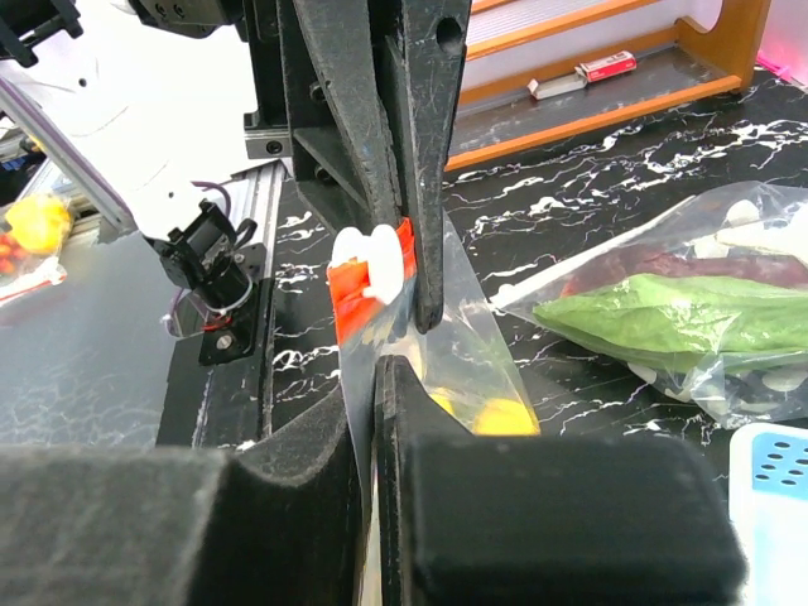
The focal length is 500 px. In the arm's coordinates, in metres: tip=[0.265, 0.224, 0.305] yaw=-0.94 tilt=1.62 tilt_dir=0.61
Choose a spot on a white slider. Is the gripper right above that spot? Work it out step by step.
White slider: pixel (373, 261)
Spot straight below the gripper: (493, 593)
Offset right in the image ≈ 0.011 m (measured parallel to the ground, though from here the point appears left of the landing spot)
Offset up in the image ≈ 0.001 m
Image right, in the arm's axes = (cos(yaw), sin(yaw)) = (cos(-0.94), sin(-0.94)) = (0.590, -0.808)
Image up, in the arm's axes = (-sin(yaw), cos(yaw)) = (0.808, 0.590)
Move = offset right · image right + offset up · image up = 0.011 · (0.590, -0.808) + 0.001 · (0.808, 0.590) = (0.007, -0.008) m
New position = tip + move = (0.265, 0.224) + (0.007, -0.008) = (0.272, 0.216) m
Length of the move = √(0.007² + (-0.008)²) = 0.011 m
Lined up (within 0.02 m)? 0.011 < 0.02, so yes
